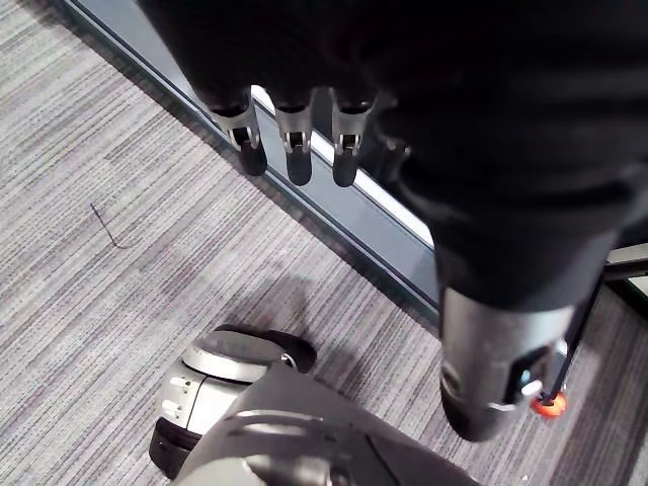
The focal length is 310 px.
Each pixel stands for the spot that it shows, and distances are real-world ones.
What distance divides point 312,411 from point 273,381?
0.226 ft

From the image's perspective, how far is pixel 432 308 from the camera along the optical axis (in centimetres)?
47.5

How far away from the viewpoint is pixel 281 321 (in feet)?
1.809

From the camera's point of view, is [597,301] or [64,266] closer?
[64,266]

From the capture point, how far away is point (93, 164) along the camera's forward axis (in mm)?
549

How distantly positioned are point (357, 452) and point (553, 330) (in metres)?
0.095

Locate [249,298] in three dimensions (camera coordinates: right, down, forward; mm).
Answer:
(-148, 84, 550)

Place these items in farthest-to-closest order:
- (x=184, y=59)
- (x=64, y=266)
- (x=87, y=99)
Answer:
(x=87, y=99) > (x=64, y=266) > (x=184, y=59)

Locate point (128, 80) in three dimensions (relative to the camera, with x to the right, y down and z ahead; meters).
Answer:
(-0.394, -0.331, 0.593)

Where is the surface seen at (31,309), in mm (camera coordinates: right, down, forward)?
(-475, 92, 483)

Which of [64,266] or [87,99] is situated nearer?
[64,266]

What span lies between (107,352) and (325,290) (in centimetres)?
36.8

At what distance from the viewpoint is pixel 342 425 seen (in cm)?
15.7

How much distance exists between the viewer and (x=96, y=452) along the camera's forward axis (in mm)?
459

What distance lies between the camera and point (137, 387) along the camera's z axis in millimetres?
488

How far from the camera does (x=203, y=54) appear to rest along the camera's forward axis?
0.077 meters

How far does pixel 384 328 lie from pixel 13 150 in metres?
0.731

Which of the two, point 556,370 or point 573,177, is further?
point 556,370

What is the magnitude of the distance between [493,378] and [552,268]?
57 millimetres

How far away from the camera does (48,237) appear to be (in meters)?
0.510

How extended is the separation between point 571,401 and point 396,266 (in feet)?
1.647

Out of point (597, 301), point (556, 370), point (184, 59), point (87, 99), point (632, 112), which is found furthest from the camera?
point (597, 301)

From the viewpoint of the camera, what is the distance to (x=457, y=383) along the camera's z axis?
0.125m
